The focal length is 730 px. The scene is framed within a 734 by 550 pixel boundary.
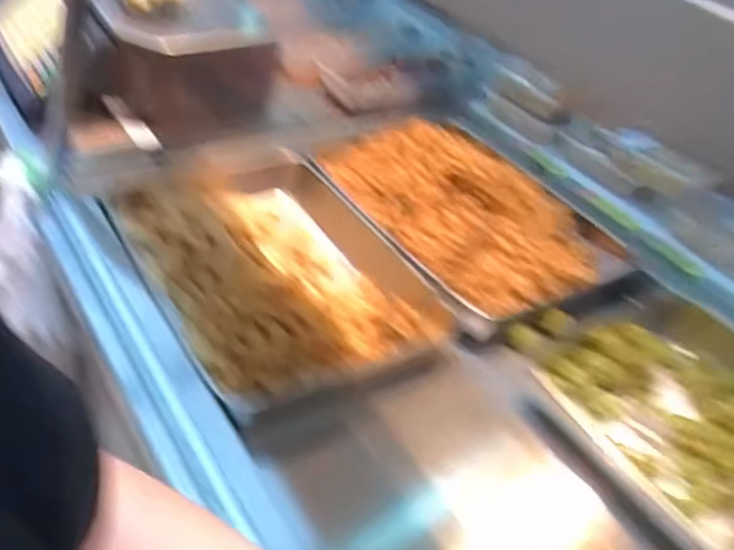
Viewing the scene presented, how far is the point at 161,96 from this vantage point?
1.193m

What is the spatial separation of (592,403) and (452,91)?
0.631m

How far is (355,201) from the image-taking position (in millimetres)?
1034

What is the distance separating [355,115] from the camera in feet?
3.974

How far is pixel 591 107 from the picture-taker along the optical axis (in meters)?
1.230

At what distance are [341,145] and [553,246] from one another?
13.77 inches

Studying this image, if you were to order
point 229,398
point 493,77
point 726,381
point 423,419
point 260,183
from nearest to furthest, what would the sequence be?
point 229,398 → point 423,419 → point 726,381 → point 260,183 → point 493,77

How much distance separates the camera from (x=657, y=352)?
944mm

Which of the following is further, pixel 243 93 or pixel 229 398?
pixel 243 93

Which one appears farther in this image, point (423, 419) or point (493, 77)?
point (493, 77)

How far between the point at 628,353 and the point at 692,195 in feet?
0.979

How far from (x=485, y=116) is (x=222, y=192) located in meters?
0.516

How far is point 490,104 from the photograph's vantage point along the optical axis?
129.9cm

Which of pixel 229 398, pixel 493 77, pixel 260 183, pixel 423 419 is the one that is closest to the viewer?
pixel 229 398

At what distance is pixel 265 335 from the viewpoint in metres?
0.808

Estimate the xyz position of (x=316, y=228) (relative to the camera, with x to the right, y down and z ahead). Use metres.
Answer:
(-0.074, -0.066, 1.036)

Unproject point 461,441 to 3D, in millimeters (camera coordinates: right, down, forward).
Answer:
(99, 181, 808)

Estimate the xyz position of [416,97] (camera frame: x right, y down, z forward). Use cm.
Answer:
(8.1, -31.0, 128.8)

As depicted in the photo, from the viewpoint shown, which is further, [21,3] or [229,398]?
[21,3]

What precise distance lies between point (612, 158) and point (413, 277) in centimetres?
41.6

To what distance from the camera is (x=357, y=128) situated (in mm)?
1172

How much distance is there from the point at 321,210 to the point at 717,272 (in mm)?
561

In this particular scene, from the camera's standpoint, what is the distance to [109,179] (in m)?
0.969
